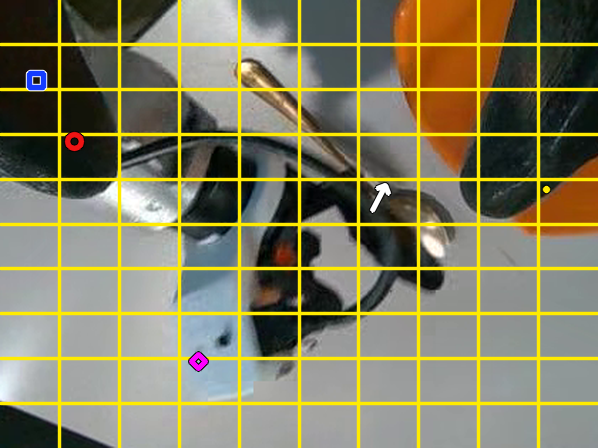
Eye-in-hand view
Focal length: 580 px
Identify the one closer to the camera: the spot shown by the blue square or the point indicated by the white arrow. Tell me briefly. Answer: The spot shown by the blue square.
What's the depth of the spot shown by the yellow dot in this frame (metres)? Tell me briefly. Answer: Somewhere near 0.083 meters.
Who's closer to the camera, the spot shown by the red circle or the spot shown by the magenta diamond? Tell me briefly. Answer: Should be the spot shown by the red circle.
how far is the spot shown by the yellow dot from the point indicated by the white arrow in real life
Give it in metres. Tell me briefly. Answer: Looks like 0.294 meters.
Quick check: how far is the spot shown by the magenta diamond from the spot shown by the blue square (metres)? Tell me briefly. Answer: Somewhere around 0.176 meters.
